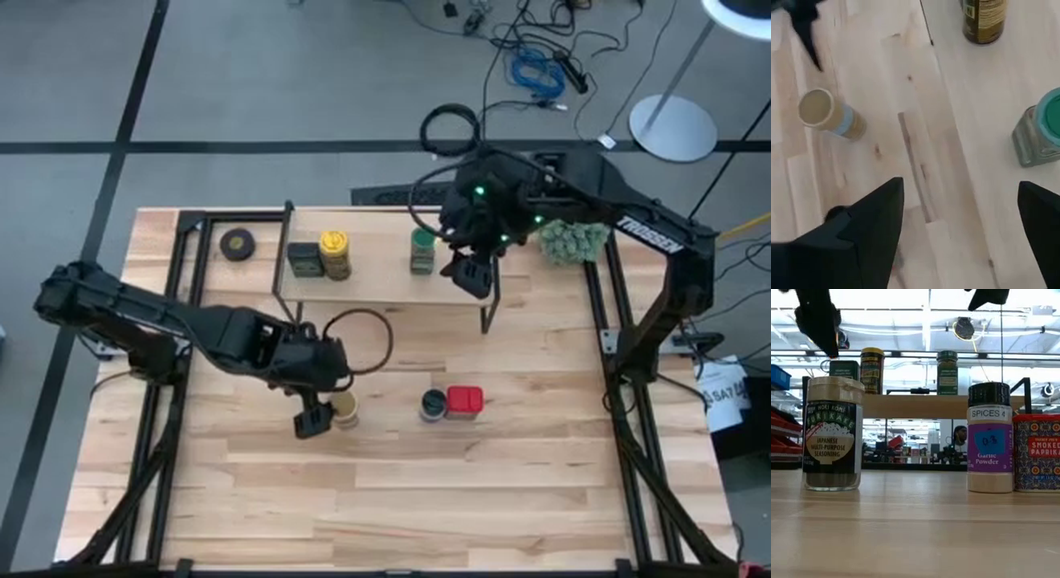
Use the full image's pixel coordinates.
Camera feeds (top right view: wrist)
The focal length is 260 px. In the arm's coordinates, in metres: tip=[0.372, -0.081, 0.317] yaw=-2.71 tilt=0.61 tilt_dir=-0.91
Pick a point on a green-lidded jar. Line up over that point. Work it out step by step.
Green-lidded jar: pixel (1058, 125)
Where the gripper would land: (973, 202)
Gap right in the image ~ 0.062 m
Gap up in the image ~ 0.049 m
Image right, in the arm's axes = (cos(yaw), sin(yaw)) = (cos(-2.71), sin(-2.71)) = (-0.908, -0.418)
Image up, in the arm's axes = (-sin(yaw), cos(yaw)) = (0.418, -0.908)
Move = gap right * image right + gap up * image up = 0.062 * (-0.908, -0.418) + 0.049 * (0.418, -0.908) = (-0.036, -0.070) m
New position = tip + move = (0.372, -0.081) + (-0.036, -0.070) = (0.336, -0.151) m
Length of the move = sqrt((-0.036)**2 + (-0.070)**2) = 0.079 m
Lined up before moving (within 0.02 m)? 0.079 >= 0.02, so no
